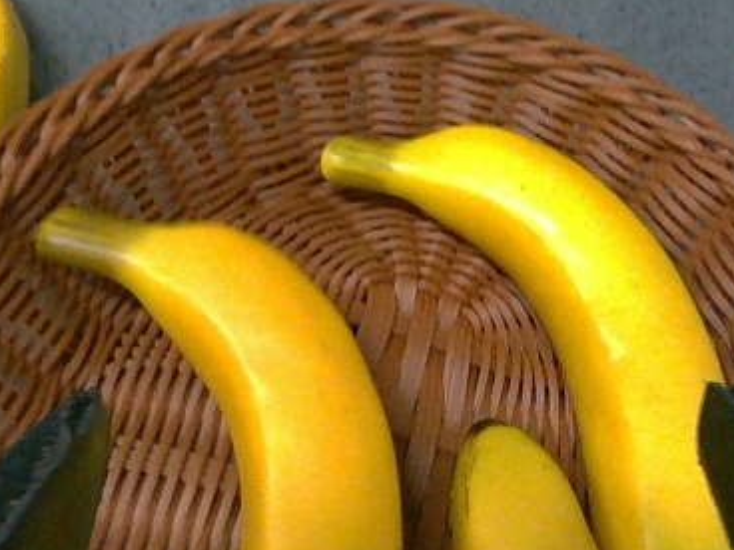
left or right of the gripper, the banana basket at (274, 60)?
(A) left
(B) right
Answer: (A) left
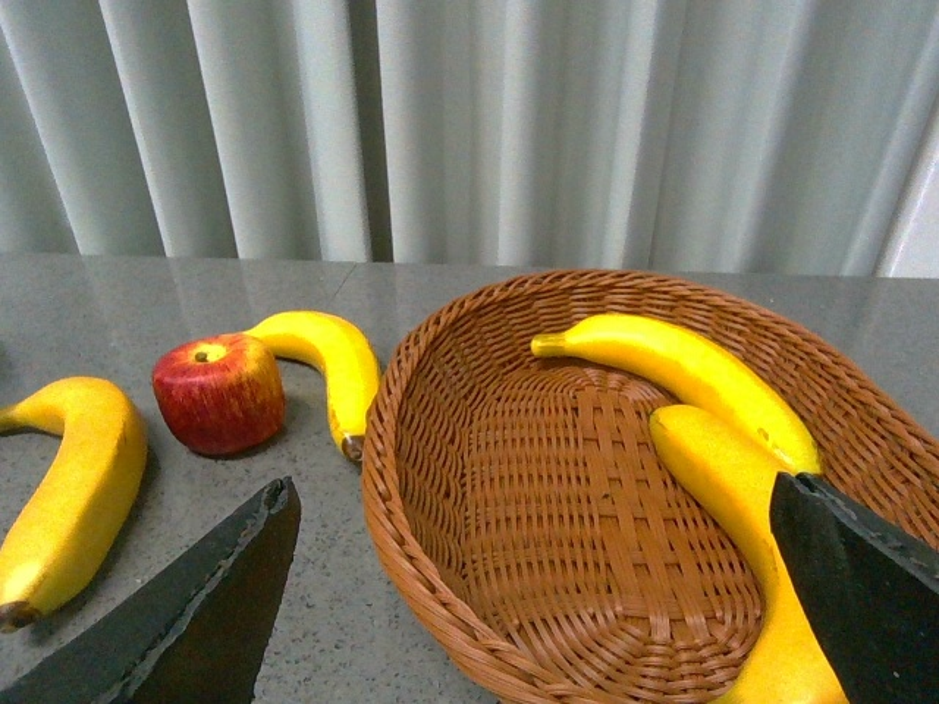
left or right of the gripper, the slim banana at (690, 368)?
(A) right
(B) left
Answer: (A) right
